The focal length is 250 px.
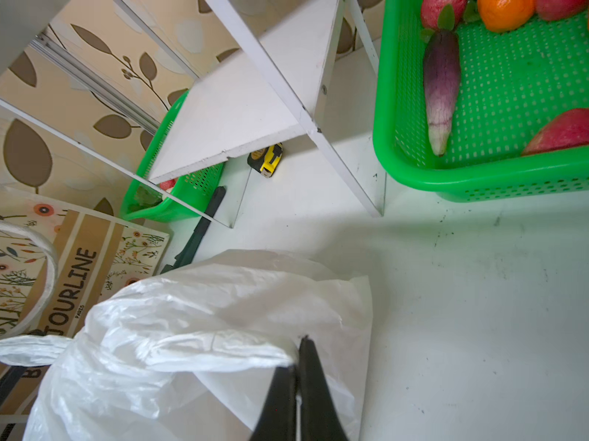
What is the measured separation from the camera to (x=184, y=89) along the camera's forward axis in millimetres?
692

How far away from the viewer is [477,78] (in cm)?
29.2

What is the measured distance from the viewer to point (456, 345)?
0.21 m

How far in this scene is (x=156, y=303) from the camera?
14.4 cm

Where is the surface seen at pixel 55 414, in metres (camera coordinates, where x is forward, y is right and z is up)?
(0.133, -0.124, -0.094)

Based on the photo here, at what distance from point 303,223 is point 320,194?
0.05 metres

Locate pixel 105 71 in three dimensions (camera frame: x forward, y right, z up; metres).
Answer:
(0.692, -0.531, 0.392)

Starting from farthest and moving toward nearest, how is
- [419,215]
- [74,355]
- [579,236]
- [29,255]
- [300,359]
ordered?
1. [29,255]
2. [419,215]
3. [579,236]
4. [74,355]
5. [300,359]

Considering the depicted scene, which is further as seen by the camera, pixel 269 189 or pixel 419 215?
pixel 269 189

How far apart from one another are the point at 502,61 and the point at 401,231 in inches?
8.85

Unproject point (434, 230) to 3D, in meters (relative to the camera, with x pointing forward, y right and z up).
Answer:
(0.258, 0.148, -0.010)

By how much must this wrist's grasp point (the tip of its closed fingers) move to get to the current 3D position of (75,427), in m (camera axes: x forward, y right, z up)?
(0.039, -0.116, -0.054)

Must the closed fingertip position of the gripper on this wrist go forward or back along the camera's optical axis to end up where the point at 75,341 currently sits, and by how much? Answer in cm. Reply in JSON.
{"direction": "forward", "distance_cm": 4.7}

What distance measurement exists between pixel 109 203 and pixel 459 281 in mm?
872

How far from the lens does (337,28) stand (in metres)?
0.23

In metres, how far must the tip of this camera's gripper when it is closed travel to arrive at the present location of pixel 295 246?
0.27

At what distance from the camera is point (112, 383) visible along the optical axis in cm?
13.2

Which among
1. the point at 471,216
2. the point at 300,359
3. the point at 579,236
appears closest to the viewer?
the point at 300,359

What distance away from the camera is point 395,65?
25.9cm

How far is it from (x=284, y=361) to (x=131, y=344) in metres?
0.09

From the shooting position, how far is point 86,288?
0.47 metres

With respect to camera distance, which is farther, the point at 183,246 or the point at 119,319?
the point at 183,246

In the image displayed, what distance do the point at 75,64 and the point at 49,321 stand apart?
638mm

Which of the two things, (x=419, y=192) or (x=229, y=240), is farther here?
(x=229, y=240)

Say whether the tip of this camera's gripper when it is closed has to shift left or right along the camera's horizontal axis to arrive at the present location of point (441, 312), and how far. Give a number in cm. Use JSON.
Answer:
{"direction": "right", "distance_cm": 13.5}

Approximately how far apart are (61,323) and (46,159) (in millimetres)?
436

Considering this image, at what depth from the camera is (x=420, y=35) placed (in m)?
0.34
